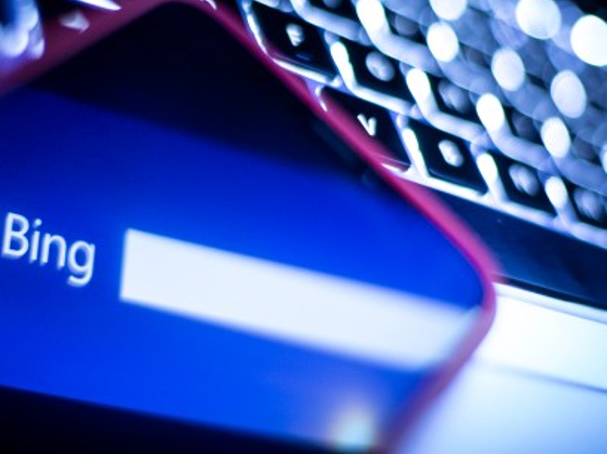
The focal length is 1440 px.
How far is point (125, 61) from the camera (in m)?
0.176
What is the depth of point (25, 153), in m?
0.162
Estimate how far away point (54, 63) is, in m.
0.170
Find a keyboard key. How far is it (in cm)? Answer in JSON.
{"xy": [370, 123], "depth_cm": 19.3}
